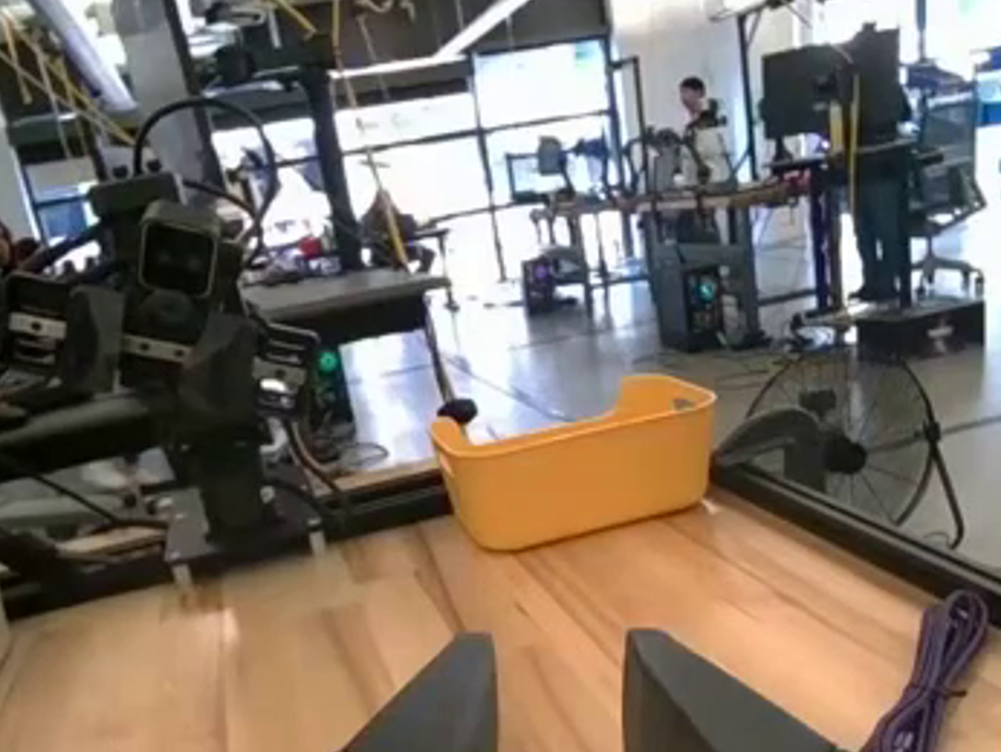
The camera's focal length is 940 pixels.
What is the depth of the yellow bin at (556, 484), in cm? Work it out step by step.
Physical size: about 19.2 cm
Opposite edges: (448, 491), (710, 431)
Size in the image = sqrt((710 - 448)^2 + (491 - 431)^2) = 269 px
Depth = focal length * physical size / size in the image = 940 * 19.2 / 269 = 67.1 cm
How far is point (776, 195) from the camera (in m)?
4.30
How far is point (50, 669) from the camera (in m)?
0.61
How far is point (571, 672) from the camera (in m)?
0.49
